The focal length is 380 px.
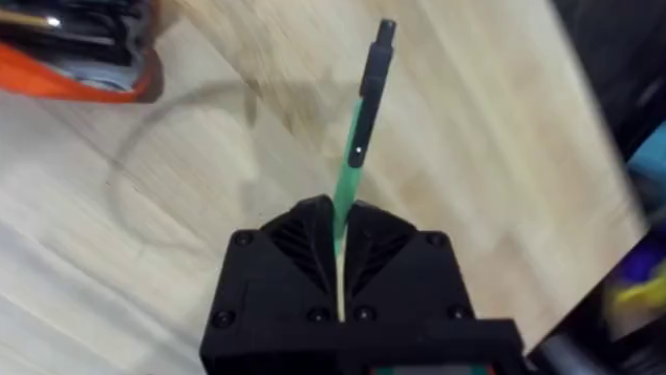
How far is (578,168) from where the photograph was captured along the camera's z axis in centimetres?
51.5

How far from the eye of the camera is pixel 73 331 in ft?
1.195

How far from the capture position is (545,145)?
1.593 feet

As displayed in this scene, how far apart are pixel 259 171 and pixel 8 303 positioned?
245 millimetres

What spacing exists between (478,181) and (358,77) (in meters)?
0.202

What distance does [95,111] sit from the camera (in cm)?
32.2

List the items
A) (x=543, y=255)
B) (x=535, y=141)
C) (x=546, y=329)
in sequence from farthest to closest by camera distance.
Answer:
(x=546, y=329) → (x=543, y=255) → (x=535, y=141)

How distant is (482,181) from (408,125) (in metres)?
0.129

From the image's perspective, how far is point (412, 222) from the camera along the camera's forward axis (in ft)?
1.487

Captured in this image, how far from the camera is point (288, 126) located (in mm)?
376

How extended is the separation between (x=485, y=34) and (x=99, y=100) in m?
0.376

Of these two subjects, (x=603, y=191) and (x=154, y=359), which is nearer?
(x=154, y=359)

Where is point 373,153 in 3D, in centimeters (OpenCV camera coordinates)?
(4.4, -3.6, 41.3)

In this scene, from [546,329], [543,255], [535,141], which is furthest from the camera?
[546,329]

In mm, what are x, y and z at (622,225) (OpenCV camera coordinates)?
(440, 58, 579)

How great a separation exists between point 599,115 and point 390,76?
1.088 feet

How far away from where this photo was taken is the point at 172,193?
359mm

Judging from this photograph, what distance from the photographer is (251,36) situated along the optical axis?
0.343 metres

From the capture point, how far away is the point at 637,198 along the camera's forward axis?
57.8cm

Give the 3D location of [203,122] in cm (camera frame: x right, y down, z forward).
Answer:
(-11.8, -5.9, 35.0)

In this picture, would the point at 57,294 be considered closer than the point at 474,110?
Yes

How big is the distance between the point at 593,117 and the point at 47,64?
0.590 meters

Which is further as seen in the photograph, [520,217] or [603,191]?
[603,191]
